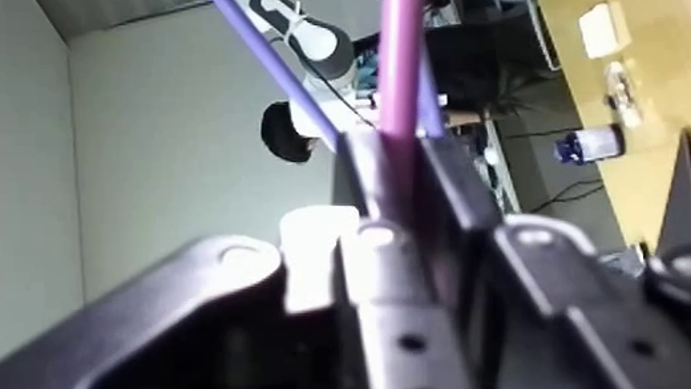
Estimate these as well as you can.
Along the camera's viewing axis, the spot at pixel (97,77) is 557.9 centimeters out.
Along the camera's viewing axis, the spot at pixel (156,67) is 555.2 centimeters out.
Along the camera's viewing axis, the spot at pixel (425,141) is 16.4 centimeters out.
Along the camera's viewing axis, the spot at pixel (270,258) is 12.3 centimeters out.
Along the camera's viewing axis, the spot at pixel (134,218) is 530.7 centimeters out.
Along the camera's viewing axis, the spot at pixel (670,348) is 10.5 centimeters out.
The spot at pixel (538,385) appears at a camera distance of 11.6 centimeters.
